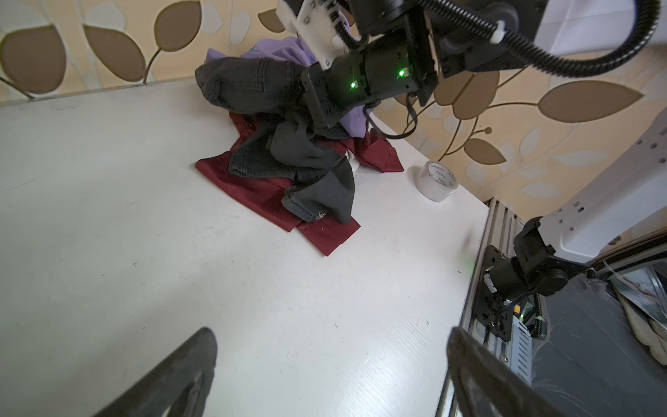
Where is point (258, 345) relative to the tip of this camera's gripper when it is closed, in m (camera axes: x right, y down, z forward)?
(-0.087, 0.101, 0.180)

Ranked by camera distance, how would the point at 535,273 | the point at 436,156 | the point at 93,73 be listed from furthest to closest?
the point at 436,156
the point at 93,73
the point at 535,273

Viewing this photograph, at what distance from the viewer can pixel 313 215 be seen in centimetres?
38.8

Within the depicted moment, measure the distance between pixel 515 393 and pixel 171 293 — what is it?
32.3cm

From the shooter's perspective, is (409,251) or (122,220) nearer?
(122,220)

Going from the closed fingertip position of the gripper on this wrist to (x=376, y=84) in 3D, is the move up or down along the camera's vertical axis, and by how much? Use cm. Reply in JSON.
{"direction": "up", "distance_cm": 18.3}

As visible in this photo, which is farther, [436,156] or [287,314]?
[436,156]

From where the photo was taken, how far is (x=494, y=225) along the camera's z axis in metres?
0.597

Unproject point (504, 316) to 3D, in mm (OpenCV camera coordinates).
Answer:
(308, 182, 416)

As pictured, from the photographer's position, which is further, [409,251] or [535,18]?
[409,251]

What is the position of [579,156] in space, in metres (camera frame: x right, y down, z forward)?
(0.579, -0.112, 0.546)

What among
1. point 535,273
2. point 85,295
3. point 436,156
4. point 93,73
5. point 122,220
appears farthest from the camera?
point 436,156

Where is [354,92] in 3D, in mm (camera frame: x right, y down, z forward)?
(26, -132, 286)

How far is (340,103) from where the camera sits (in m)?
0.305

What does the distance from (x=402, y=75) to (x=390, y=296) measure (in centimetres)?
29.4

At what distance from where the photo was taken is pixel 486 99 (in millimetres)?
602

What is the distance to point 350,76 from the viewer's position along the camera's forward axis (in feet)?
0.914

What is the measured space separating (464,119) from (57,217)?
2.714 feet

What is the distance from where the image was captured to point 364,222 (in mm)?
446

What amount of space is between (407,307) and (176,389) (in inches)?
14.13

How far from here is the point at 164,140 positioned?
0.395m

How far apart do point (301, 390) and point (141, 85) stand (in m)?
0.592

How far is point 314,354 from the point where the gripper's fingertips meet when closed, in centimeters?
23.0

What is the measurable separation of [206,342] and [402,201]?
1.601ft

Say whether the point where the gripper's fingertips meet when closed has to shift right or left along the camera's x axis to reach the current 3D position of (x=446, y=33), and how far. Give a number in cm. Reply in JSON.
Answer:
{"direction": "right", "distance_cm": 10.4}

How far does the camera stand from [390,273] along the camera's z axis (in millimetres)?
401

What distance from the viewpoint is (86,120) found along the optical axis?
36.6 cm
